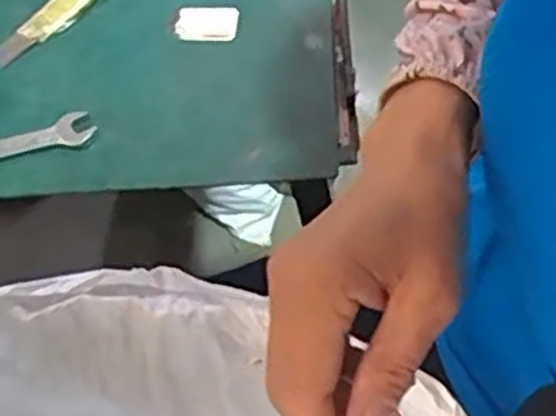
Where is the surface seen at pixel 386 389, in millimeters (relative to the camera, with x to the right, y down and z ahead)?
(41, 67, 310)

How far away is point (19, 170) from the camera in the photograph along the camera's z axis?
552 mm

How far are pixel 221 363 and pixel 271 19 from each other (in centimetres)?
25.5

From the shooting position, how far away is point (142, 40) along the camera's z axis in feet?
1.96

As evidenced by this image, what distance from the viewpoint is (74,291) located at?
0.48 meters

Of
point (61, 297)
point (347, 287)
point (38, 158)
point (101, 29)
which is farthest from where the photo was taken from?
point (101, 29)

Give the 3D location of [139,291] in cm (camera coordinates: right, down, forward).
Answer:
(-7.4, 4.5, 48.8)

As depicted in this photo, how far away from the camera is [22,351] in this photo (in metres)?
0.49

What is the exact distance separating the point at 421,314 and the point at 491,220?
0.294 ft

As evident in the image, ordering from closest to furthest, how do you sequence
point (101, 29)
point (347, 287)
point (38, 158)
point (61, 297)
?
1. point (347, 287)
2. point (61, 297)
3. point (38, 158)
4. point (101, 29)

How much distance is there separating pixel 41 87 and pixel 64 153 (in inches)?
2.39

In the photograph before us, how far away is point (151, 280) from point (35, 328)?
2.46 inches

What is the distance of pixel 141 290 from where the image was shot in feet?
1.60

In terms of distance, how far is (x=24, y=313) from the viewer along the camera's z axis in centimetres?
46.8

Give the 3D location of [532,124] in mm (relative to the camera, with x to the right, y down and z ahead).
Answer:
(99, -32, 309)

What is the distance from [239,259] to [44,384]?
99.5cm

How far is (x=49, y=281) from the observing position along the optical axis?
47.7cm

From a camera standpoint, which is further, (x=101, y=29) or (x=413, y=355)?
(x=101, y=29)

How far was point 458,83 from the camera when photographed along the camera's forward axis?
0.35 m

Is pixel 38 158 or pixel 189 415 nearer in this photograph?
pixel 189 415

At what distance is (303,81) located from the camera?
0.56 m

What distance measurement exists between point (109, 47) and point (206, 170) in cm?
12.7
